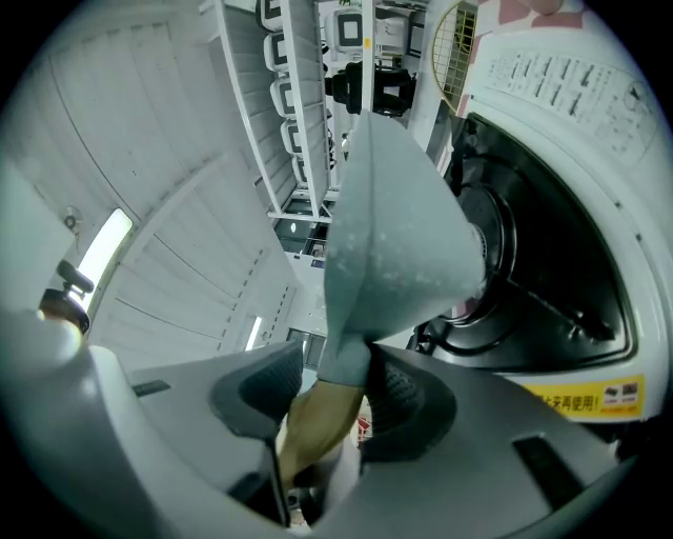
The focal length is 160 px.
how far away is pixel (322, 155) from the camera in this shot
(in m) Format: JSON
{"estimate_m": 1.37}
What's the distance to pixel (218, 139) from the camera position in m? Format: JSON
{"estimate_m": 1.38}
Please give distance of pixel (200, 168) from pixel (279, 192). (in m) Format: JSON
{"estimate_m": 1.02}
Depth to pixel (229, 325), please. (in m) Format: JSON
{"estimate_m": 2.36}
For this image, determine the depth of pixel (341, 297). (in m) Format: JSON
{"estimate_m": 0.06}
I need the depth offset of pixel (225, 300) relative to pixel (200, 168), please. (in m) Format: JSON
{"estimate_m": 0.93}
